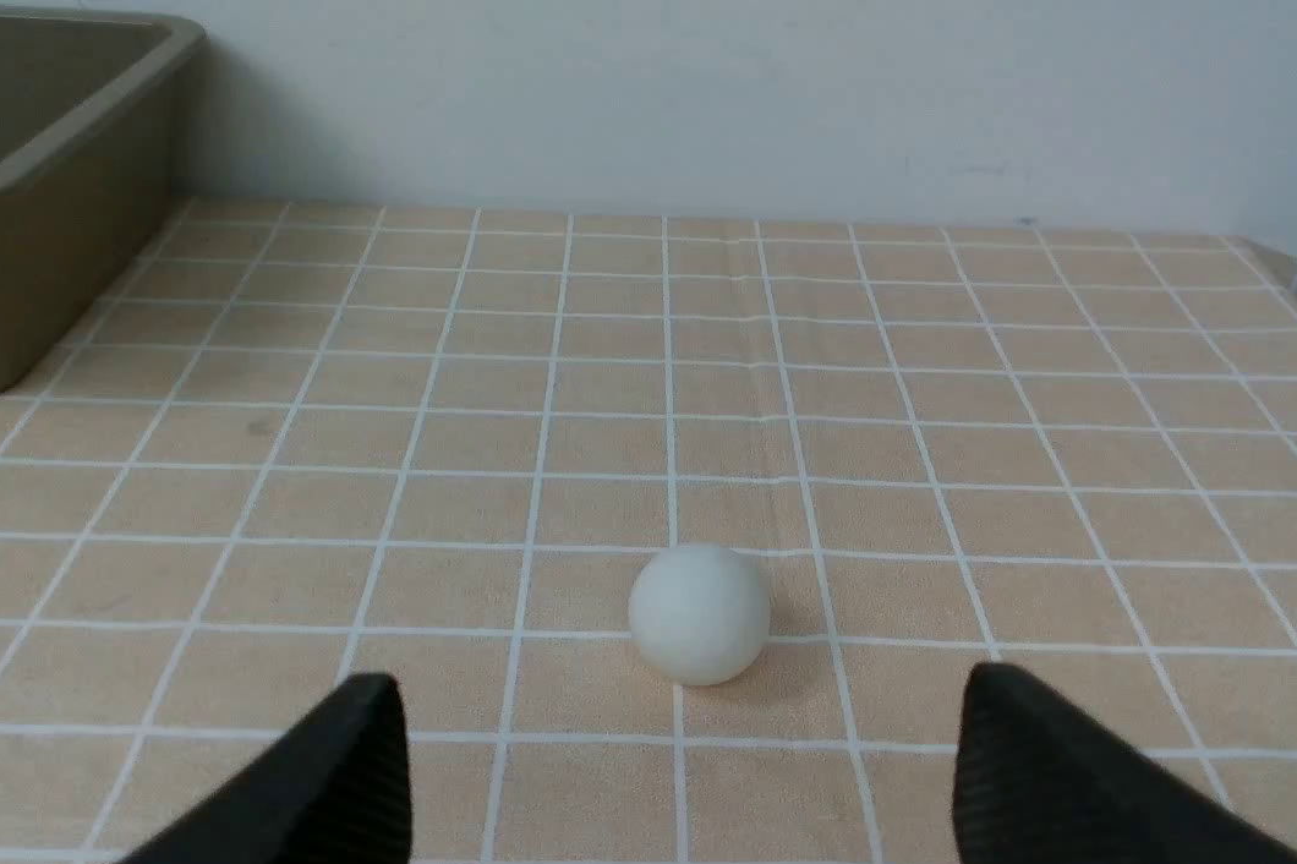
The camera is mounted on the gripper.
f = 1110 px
gripper opening for the ball @ (700, 614): 1.6 inches
depth at the ball @ (700, 614): 11.7 inches
